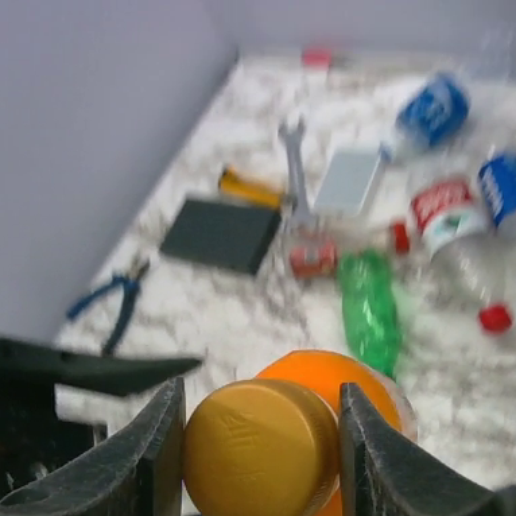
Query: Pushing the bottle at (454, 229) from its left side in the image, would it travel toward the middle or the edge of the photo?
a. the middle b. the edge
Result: b
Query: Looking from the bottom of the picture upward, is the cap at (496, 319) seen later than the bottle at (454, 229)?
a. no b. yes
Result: a
